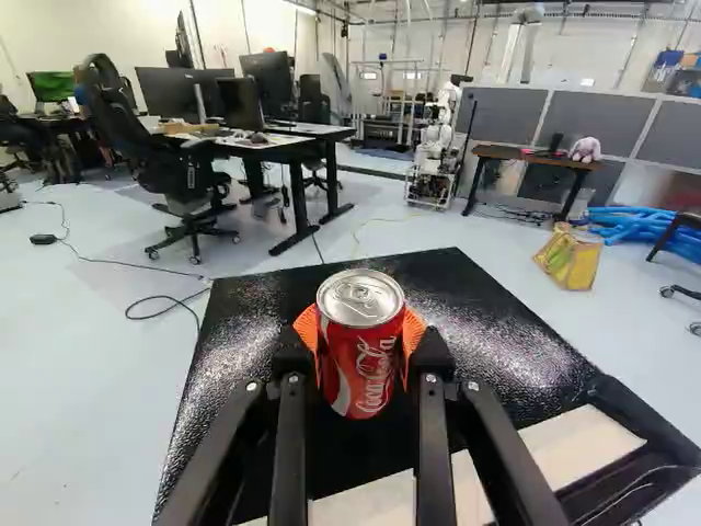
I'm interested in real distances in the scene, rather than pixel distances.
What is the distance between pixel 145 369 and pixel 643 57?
342.27 inches

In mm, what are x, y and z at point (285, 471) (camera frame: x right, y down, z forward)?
(-26, 68, 88)

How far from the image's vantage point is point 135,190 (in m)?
3.187

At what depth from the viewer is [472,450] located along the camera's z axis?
115 millimetres

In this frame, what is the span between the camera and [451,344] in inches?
13.19

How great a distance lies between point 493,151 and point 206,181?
256.1 cm

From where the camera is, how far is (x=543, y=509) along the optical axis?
0.077m

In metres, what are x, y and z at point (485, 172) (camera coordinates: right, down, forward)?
(1.471, -1.186, 3.074)

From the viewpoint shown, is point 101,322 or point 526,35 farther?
point 526,35

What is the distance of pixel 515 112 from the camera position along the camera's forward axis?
271.7 cm

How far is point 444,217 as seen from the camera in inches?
110.33

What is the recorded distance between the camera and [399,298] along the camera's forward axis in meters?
0.162

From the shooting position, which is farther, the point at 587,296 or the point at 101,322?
the point at 587,296

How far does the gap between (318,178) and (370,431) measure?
3.403m

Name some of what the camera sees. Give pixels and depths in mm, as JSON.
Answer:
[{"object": "red soda can", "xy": [362, 378], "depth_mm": 172}, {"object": "fridge", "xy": [241, 341], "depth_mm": 327}]

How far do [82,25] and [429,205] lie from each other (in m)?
5.757

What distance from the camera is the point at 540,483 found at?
0.084m
